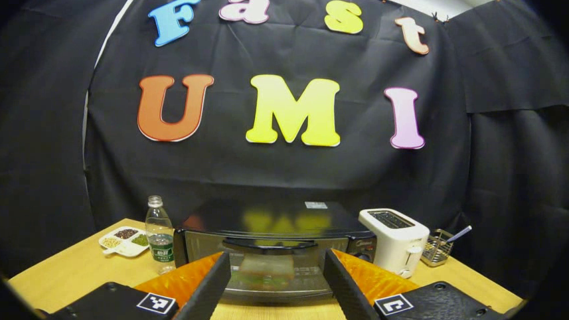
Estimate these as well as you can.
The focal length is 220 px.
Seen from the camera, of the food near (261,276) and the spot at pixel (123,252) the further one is the spot at pixel (123,252).
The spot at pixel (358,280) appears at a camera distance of 9.3cm.
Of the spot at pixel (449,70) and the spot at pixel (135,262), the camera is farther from the spot at pixel (449,70).
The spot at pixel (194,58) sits 67.3cm from the camera.
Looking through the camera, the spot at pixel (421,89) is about 71.9cm away.
